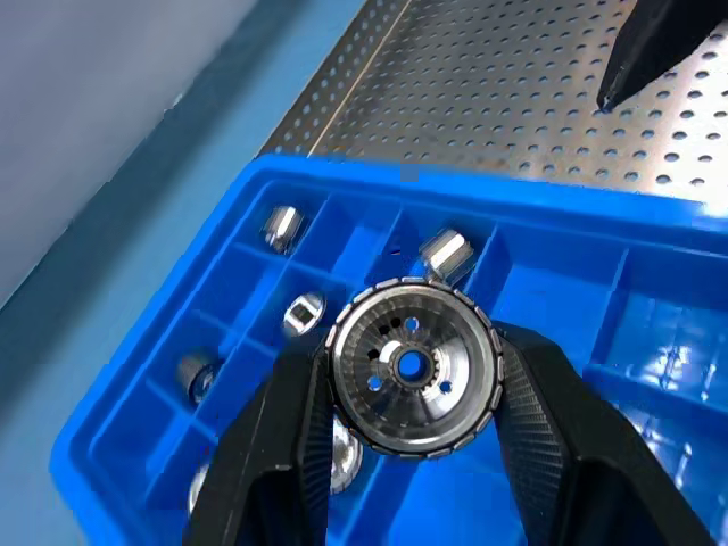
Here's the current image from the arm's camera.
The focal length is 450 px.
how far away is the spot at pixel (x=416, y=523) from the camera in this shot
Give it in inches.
7.9 in.

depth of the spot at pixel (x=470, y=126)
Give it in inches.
12.8 in.

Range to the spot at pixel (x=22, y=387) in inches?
16.7 in.

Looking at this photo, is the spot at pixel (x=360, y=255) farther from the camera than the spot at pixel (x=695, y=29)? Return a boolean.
True

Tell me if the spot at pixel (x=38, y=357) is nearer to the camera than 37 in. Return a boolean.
True

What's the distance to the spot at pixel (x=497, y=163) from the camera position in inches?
11.5 in.

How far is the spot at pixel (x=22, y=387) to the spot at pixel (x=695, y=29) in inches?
21.4 in.

